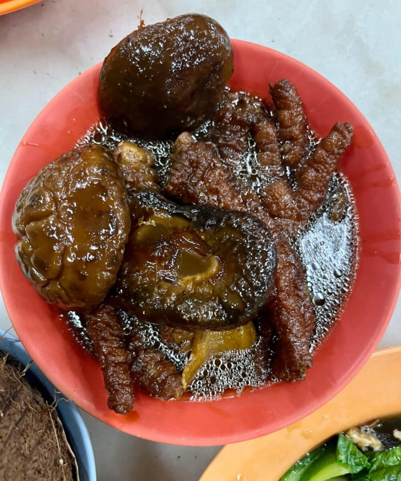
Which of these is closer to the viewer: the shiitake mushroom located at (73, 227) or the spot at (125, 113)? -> The shiitake mushroom located at (73, 227).
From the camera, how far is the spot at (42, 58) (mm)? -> Roughly 314mm.
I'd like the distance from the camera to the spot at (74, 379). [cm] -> The depth is 24.2cm.
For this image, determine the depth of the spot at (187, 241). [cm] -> Close to 23.2cm.
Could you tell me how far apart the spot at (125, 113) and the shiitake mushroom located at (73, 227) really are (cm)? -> Close to 6.6cm.
